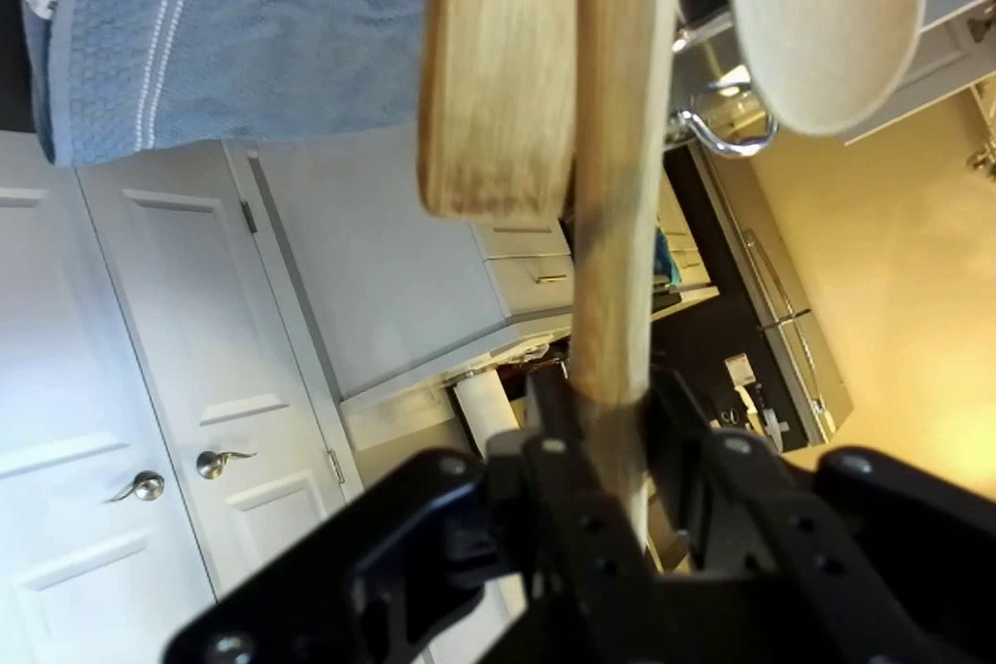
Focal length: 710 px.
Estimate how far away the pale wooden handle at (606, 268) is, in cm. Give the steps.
True size ≈ 1.6 cm
Edge pixels: (575, 268), (652, 270)
Size in pixels = √((652 − 575)² + (270 − 268)²) = 77 px
Distance = focal length × true size ÷ size in pixels = 710 × 1.6 ÷ 77 = 14.8 cm
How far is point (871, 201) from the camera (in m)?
3.672
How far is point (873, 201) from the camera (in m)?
3.666
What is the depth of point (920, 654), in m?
0.072
